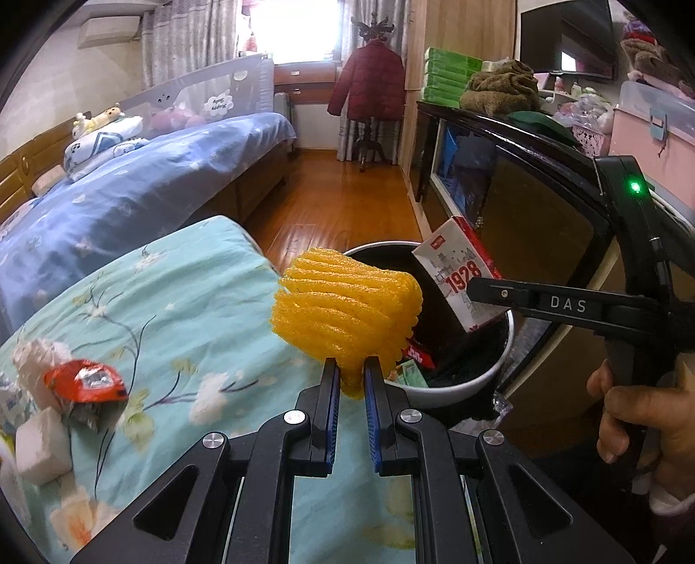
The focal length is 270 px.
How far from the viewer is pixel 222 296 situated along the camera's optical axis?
21.7 centimetres

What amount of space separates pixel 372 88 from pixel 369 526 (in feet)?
7.034

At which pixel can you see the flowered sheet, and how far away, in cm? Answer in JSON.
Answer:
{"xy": [174, 313], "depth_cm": 20.0}

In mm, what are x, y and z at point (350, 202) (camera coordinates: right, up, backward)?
(-9, 556, -1495)

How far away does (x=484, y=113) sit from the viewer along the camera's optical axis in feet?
2.275

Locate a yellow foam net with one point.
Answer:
(348, 308)

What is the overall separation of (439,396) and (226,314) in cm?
17.9

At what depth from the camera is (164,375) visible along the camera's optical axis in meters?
0.157

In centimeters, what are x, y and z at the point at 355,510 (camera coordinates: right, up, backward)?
(0.2, -11.3, -11.0)

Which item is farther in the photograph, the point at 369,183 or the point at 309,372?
the point at 369,183

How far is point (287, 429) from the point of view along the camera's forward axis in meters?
0.071

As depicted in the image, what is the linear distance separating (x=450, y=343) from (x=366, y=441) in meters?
0.243

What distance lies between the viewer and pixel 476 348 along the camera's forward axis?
0.290m

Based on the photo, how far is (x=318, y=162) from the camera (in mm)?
2091

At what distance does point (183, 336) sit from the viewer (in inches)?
7.23

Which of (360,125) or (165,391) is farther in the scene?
(360,125)

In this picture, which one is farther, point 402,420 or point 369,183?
point 369,183

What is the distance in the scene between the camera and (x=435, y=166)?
1.033 metres

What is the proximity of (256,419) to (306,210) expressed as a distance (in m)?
1.381
